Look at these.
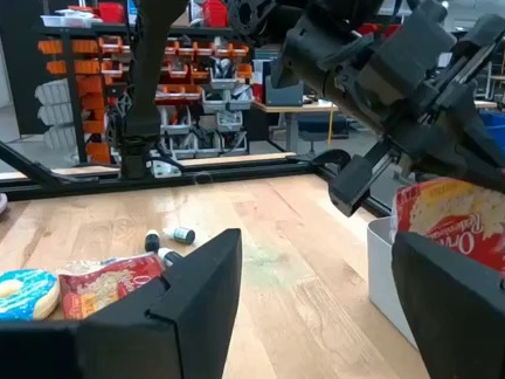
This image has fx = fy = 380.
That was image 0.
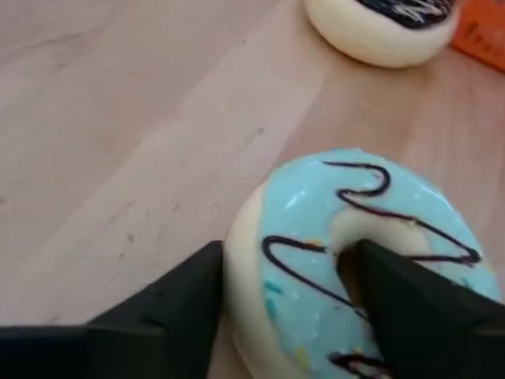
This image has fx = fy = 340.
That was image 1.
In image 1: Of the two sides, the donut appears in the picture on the right.
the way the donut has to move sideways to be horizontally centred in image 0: right.
